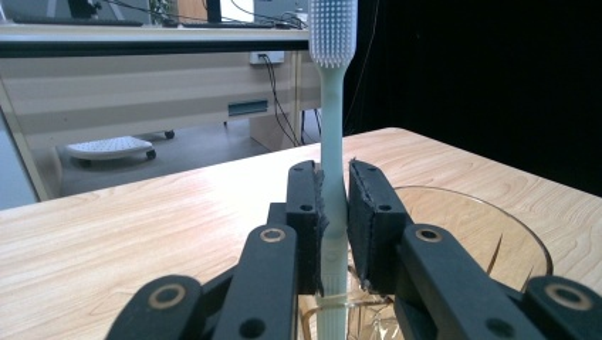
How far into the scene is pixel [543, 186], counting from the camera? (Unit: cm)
The camera is separated from pixel [543, 186] by 38.7 cm.

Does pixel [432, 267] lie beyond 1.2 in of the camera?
Yes.

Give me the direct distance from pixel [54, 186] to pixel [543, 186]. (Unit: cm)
Straight-line distance, pixel [54, 186] to pixel [543, 186]: 187.3 cm.

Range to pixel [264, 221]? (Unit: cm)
The range from the camera to pixel [264, 221] is 30.8 cm.

